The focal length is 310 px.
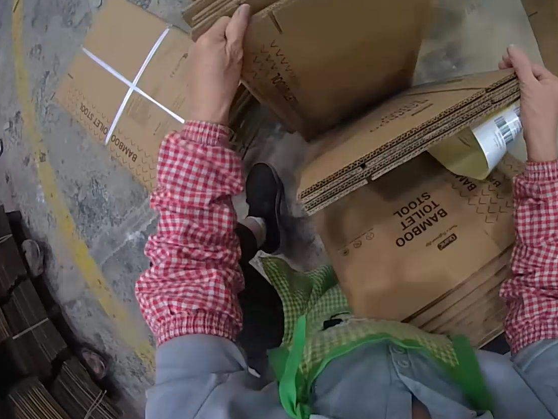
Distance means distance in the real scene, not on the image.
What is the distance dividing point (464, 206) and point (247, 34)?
42.0 centimetres

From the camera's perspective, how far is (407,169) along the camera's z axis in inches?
22.40

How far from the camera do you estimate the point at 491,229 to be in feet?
1.276

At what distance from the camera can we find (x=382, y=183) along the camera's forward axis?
0.586 metres

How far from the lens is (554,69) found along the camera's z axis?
0.560 m

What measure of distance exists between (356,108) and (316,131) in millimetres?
118

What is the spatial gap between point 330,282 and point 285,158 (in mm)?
355

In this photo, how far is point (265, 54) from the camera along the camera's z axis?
0.378 m

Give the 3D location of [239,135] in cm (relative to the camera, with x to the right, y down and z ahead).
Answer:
(-10.4, -18.7, 77.8)

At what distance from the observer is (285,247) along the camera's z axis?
0.831 meters

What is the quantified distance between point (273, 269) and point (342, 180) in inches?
11.82

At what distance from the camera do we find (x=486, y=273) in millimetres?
369

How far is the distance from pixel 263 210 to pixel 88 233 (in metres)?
0.729

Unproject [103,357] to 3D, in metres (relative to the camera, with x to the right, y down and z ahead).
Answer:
(-0.781, 0.624, 1.054)

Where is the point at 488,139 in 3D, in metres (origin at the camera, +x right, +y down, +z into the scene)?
(0.242, -0.081, 0.294)

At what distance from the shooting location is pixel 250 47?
13.97 inches

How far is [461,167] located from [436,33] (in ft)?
1.490

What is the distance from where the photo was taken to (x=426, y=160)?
0.551m
